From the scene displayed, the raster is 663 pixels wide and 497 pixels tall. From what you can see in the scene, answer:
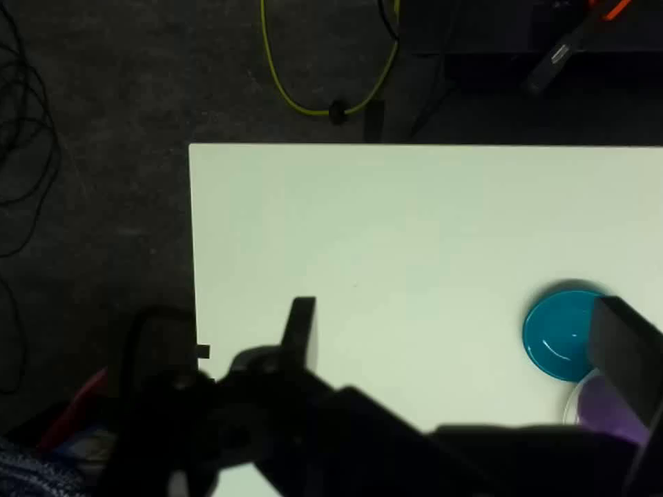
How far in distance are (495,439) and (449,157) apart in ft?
1.46

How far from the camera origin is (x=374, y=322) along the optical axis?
565mm

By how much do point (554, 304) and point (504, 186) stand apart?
0.415 ft

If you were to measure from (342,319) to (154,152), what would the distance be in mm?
1245

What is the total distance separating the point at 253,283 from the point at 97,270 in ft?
4.47

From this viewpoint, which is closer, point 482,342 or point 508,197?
point 508,197

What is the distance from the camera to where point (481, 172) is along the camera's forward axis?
1.648 feet

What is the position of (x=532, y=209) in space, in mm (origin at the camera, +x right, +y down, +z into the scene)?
(199, -39, 493)

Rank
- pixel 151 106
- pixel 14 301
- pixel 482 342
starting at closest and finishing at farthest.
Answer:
pixel 482 342
pixel 151 106
pixel 14 301

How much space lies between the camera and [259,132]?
149.8 centimetres

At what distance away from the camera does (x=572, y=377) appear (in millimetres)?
504

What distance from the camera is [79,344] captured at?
73.01 inches

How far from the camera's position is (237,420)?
0.373 feet

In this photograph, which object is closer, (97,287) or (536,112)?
(536,112)

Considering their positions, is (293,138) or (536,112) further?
(293,138)

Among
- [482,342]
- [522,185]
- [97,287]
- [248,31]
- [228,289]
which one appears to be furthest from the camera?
[97,287]

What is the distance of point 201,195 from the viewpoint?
1.978ft

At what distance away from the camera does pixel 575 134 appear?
1211mm

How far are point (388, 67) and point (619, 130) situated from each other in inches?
23.54

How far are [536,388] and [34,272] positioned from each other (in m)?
1.84

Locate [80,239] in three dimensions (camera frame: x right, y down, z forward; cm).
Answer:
(-85.2, -2.9, 176.5)

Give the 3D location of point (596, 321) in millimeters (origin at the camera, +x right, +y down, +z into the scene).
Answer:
(82, 23, 153)

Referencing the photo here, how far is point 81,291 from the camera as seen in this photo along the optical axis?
180.6 cm
